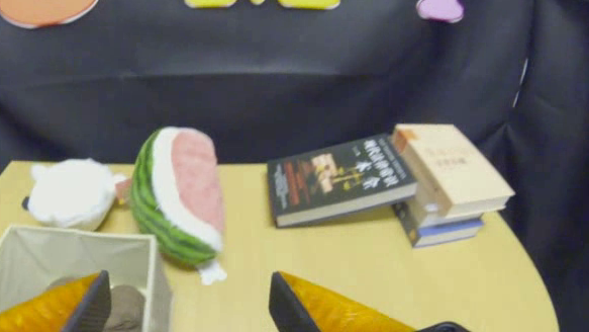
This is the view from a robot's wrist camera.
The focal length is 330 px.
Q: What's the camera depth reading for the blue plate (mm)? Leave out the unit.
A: No blue plate in this image
Q: If I'm looking through this camera, how far away is the open storage box (mm)? Leave out the unit.
A: 314
Q: From this vantage point, how far off is point (58, 222) (mm)? Leave out the unit.
A: 406
